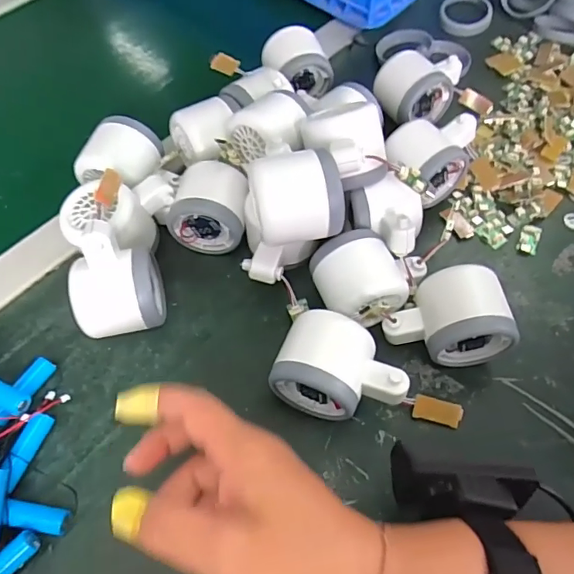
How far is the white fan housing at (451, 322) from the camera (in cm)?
34.5
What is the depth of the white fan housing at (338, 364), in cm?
32.5
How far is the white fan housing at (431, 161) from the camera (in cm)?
42.0
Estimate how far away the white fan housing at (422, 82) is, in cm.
47.3
